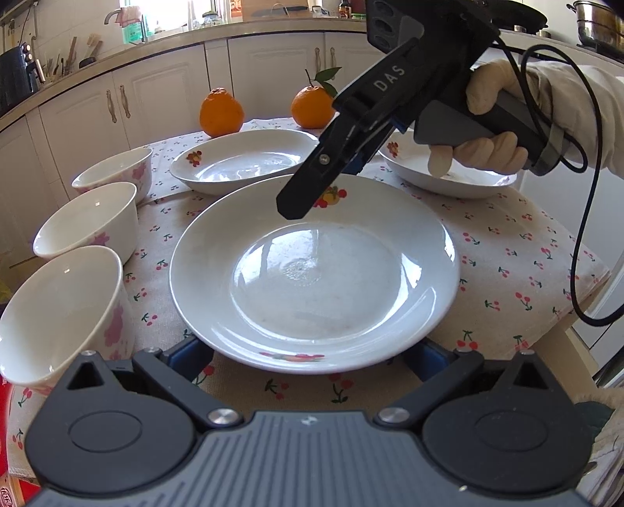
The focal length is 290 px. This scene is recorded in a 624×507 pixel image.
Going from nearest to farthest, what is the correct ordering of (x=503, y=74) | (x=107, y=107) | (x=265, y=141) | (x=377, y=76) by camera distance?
(x=377, y=76), (x=503, y=74), (x=265, y=141), (x=107, y=107)

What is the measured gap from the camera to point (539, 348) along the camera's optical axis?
5.63 inches

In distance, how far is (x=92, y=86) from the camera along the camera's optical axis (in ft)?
2.37

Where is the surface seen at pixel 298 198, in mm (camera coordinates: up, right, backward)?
(33, -5, -149)

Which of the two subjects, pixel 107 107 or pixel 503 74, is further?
pixel 107 107

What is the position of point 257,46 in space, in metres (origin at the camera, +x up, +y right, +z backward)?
(0.817, -0.197, -0.869)

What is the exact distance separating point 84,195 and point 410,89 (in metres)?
0.30

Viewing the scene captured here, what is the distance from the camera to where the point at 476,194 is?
0.26 m

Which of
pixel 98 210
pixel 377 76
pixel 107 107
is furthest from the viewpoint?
pixel 107 107

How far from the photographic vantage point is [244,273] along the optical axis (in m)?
0.19

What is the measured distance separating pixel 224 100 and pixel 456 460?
532mm

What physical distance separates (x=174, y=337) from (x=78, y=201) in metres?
0.19

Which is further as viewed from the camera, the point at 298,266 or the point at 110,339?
the point at 298,266

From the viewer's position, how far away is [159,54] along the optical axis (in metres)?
0.76

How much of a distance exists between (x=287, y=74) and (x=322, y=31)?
23.9 centimetres

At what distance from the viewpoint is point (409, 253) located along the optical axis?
19.5 cm

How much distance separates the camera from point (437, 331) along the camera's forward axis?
16.0 cm

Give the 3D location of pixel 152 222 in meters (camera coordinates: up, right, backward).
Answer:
(0.041, -0.165, -0.274)

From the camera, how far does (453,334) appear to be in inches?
6.20

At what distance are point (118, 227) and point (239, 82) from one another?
1018 millimetres

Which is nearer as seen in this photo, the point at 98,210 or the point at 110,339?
the point at 110,339

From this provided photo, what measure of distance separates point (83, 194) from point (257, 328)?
23.7cm

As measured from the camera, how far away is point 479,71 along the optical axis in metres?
0.14
